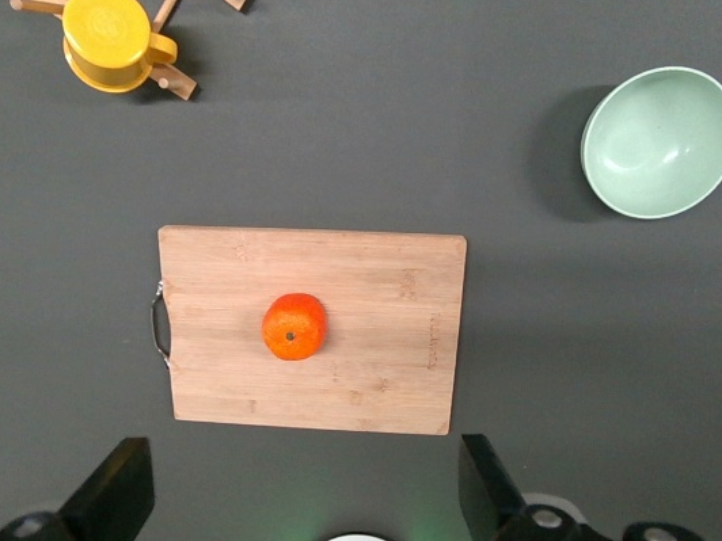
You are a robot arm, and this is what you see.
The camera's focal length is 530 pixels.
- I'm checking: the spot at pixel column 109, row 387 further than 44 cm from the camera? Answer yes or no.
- Yes.
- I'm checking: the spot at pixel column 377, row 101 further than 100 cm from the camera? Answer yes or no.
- No.
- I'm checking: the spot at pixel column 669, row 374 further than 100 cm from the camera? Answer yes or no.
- No.
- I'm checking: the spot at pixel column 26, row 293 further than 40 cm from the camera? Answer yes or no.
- Yes.
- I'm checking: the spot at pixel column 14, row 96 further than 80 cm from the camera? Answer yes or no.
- No.
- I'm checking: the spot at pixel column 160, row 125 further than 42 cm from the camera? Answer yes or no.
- Yes.
